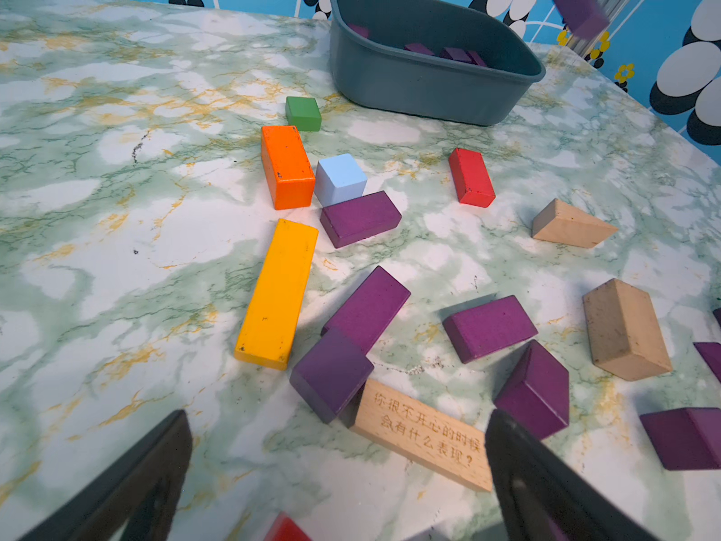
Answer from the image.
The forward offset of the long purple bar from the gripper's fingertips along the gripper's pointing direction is 0.097 m.
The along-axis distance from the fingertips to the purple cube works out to 0.049 m.
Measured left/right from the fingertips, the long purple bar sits 0.023 m to the right.
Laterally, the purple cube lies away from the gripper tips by 0.001 m to the left.
